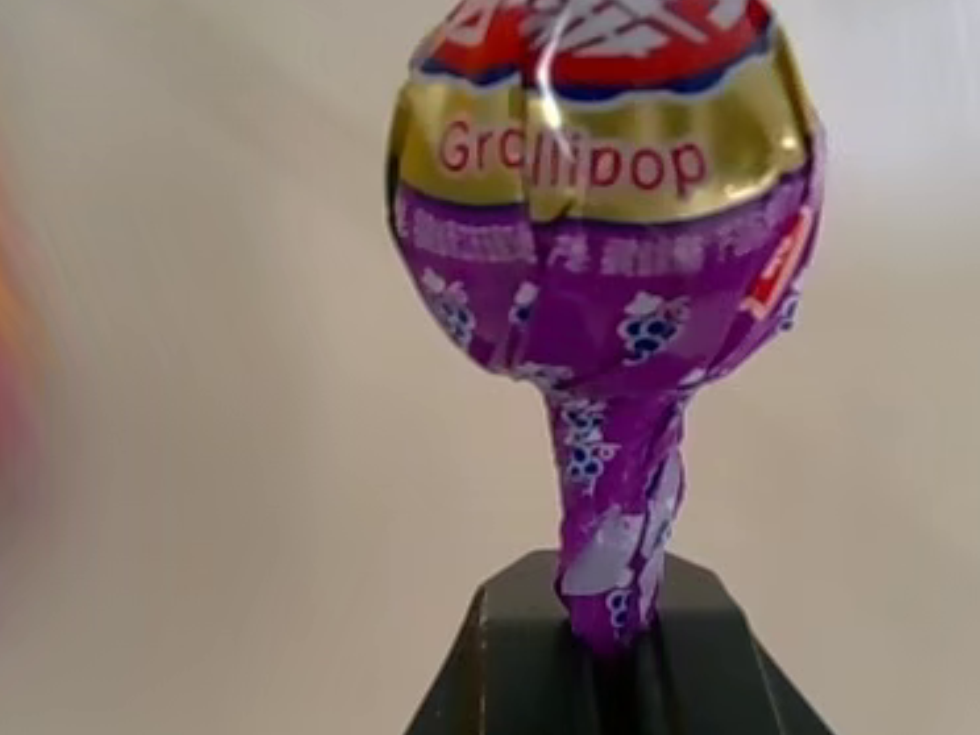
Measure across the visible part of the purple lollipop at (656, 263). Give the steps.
True size ≈ 2.5 cm
Edges: (465, 352), (821, 187)
Size in pixels = √((821 - 465)² + (352 - 187)²) = 392 px
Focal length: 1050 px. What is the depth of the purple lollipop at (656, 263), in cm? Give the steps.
Distance = focal length × true size / size in pixels = 1050 × 2.5 / 392 = 6.7 cm
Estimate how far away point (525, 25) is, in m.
0.066
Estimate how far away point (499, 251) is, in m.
0.065
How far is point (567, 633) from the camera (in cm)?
7.7
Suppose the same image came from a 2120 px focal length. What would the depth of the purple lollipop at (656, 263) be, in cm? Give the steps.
Distance = focal length × true size / size in pixels = 2120 × 2.5 / 392 = 13.5 cm
